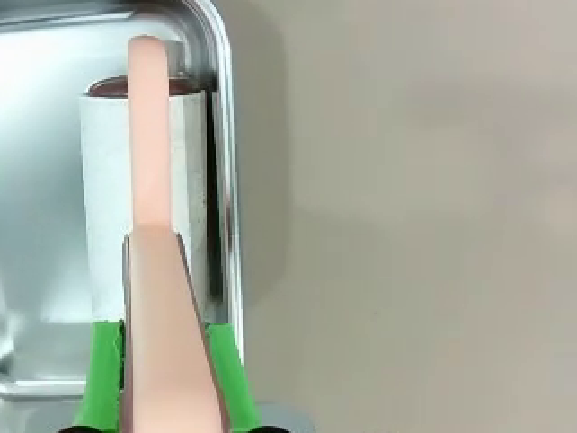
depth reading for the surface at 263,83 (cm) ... 25.5
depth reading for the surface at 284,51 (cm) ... 25.3
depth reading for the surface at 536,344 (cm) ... 31.0
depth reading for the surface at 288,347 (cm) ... 28.8
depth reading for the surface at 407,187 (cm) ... 27.6
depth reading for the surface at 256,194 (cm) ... 26.7
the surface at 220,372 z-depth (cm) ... 13.4
